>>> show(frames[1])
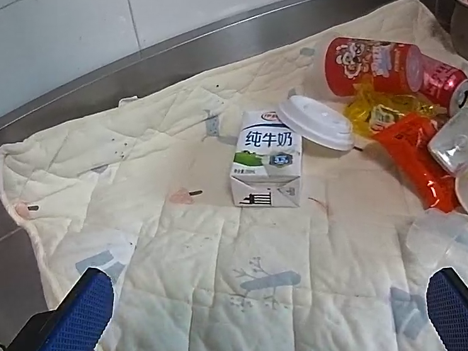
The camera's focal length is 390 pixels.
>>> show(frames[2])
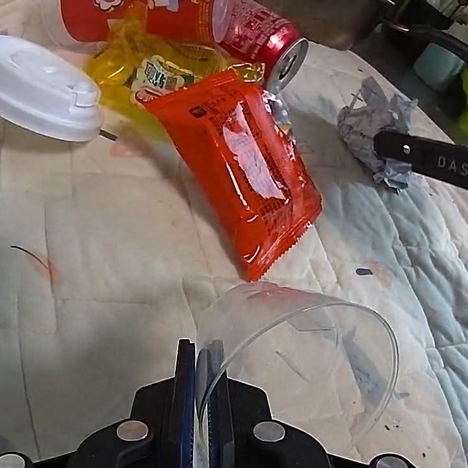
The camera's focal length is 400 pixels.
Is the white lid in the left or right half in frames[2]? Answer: left
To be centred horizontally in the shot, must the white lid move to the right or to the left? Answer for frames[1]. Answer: left
